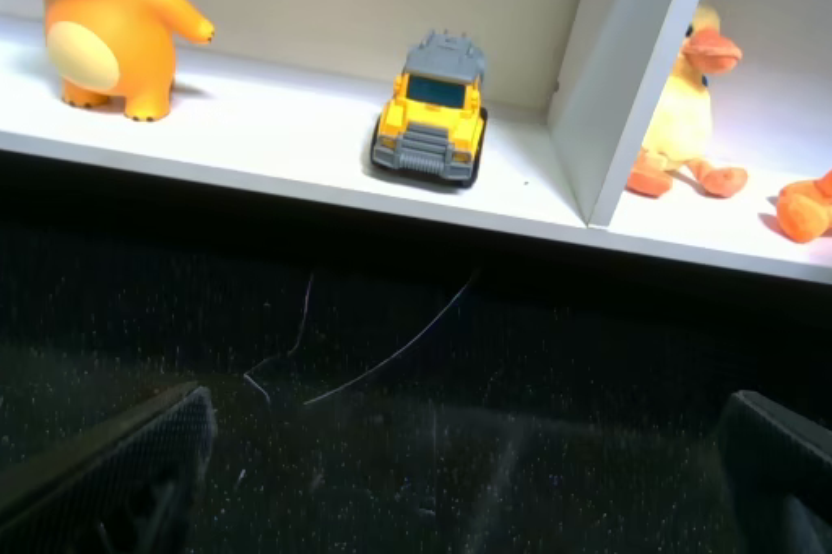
1. Any idea how wide the yellow toy truck is? Roughly is fine.
approx. 53 mm
